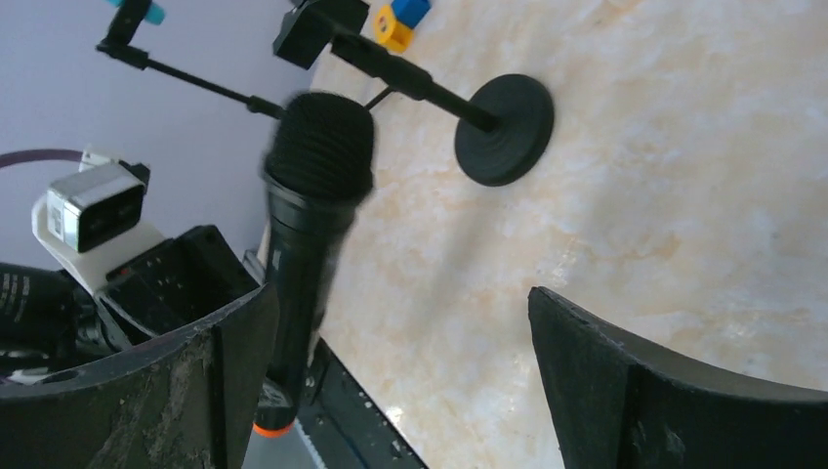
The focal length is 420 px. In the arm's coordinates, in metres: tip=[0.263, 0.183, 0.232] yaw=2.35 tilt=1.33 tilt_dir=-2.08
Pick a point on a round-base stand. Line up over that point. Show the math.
Round-base stand: pixel (498, 153)
Where the gripper would land: (642, 339)
Gap right in the image ≈ -0.090 m
Gap up in the image ≈ 0.173 m
Image right, in the arm's axes = (cos(yaw), sin(yaw)) = (cos(2.35), sin(2.35)) = (-0.703, 0.711)
Image up, in the arm's axes = (-sin(yaw), cos(yaw)) = (-0.711, -0.703)
Move = gap right × image right + gap up × image up = -0.090 × (-0.703, 0.711) + 0.173 × (-0.711, -0.703) = (-0.060, -0.186) m
Goal = tip + move = (0.263, 0.183) + (-0.060, -0.186) = (0.203, -0.003) m
Length of the move = √((-0.060)² + (-0.186)²) = 0.195 m
Lined up before moving (within 0.02 m)? 0.195 ≥ 0.02, so no
